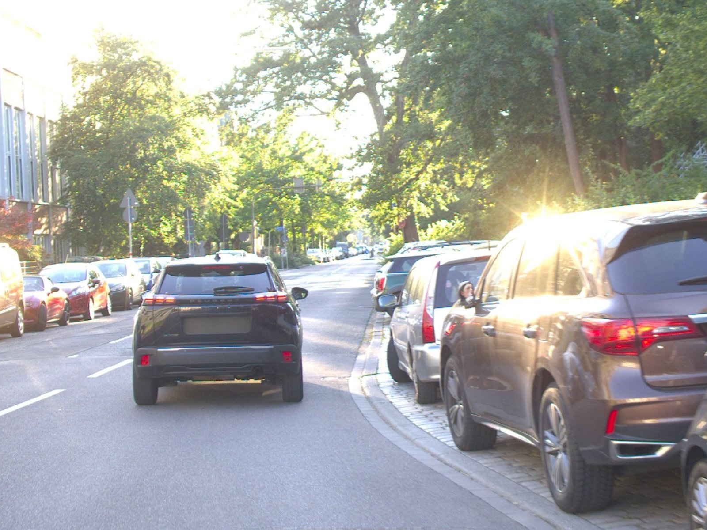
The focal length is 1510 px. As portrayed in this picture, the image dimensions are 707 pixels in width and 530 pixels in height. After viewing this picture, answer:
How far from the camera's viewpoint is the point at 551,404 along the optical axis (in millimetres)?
8941

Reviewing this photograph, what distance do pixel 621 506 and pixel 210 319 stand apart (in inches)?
295

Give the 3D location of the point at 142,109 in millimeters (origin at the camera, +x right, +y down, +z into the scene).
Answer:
(-10480, -7657, 75166)

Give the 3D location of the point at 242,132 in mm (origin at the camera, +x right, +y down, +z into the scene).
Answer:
(-5620, -6693, 76721)

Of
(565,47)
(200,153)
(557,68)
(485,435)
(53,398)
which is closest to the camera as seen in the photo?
(485,435)

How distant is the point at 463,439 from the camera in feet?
38.6

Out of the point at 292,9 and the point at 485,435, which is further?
the point at 292,9

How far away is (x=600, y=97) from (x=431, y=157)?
127ft

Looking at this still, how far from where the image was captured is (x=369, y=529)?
8.58 m

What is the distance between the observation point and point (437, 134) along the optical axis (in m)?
74.8

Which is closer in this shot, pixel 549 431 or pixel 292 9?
pixel 549 431

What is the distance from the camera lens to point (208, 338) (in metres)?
14.9

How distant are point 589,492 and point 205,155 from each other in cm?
7180

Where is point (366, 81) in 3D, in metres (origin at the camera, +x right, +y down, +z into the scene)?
(0.69, -9.47, 78.39)

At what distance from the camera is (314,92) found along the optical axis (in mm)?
77468

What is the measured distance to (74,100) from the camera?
77322 millimetres

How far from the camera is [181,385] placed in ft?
50.9

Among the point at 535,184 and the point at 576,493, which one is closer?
the point at 576,493

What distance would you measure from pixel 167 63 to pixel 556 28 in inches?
1749

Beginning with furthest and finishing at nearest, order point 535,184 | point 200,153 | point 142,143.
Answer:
point 200,153 > point 142,143 > point 535,184

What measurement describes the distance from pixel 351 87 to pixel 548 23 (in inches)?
1826

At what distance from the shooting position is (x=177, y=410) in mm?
15511

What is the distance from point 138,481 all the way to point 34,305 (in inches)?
839
